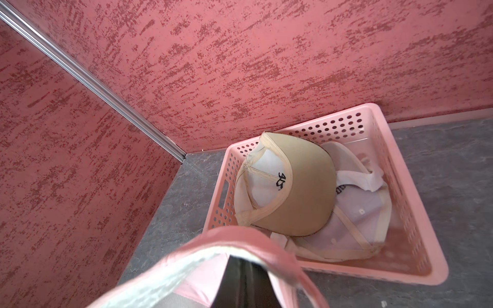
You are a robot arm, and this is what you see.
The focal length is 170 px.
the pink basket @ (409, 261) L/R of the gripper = Right
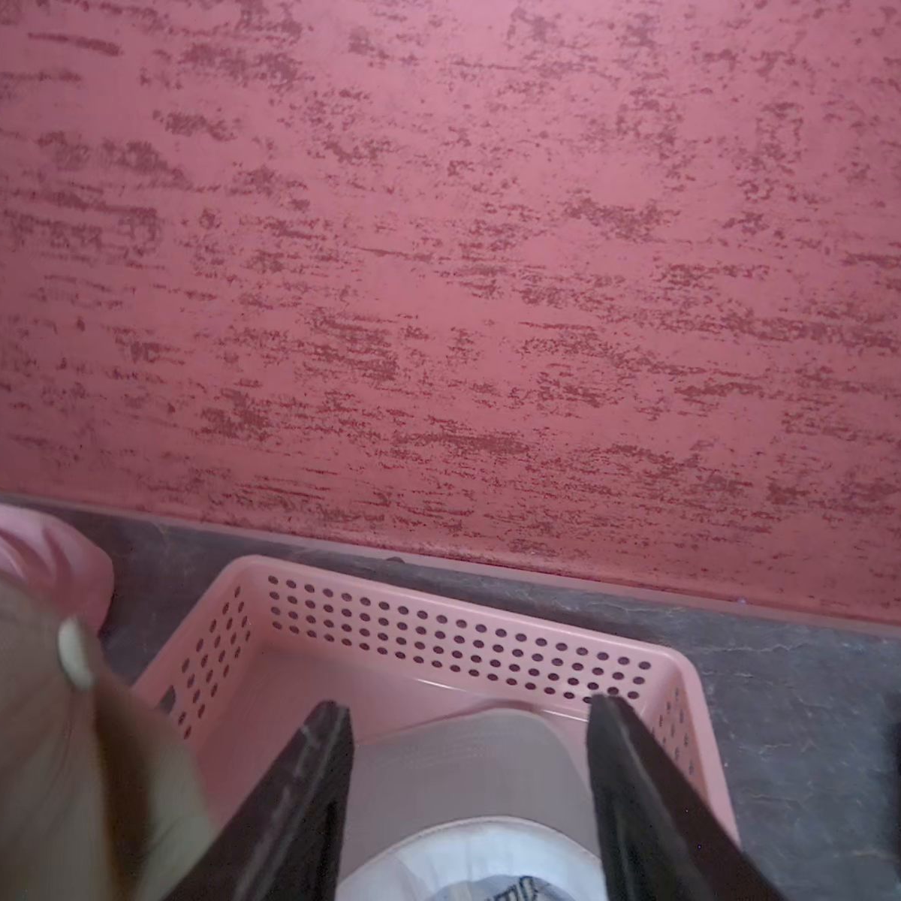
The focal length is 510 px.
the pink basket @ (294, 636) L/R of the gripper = Left
